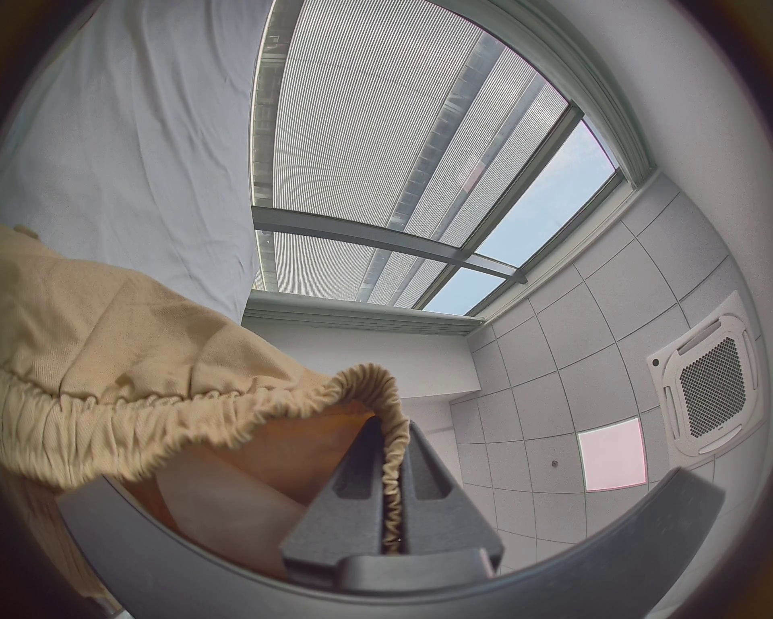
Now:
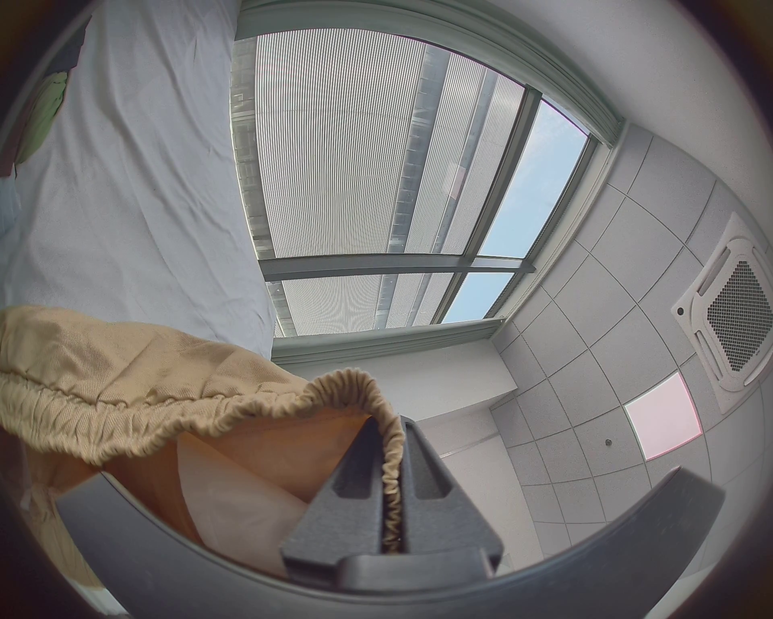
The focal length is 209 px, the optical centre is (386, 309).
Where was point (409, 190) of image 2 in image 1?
[423, 172]
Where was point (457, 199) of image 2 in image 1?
[468, 193]
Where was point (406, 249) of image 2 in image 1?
[405, 229]
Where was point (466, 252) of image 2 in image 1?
[464, 246]
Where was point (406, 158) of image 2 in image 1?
[428, 140]
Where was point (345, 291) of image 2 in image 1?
[334, 256]
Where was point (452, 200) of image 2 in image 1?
[463, 193]
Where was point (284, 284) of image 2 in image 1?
[275, 237]
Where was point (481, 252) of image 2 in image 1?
[478, 250]
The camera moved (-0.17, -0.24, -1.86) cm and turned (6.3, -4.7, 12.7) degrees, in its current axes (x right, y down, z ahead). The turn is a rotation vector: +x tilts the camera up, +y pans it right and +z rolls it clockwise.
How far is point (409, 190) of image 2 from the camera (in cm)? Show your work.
In image 1: (423, 172)
Lens distortion: too large to triangulate
Estimated depth ≈ 123.6 cm
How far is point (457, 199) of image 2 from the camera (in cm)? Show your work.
In image 1: (468, 193)
Lens distortion: too large to triangulate
Estimated depth ≈ 136.1 cm
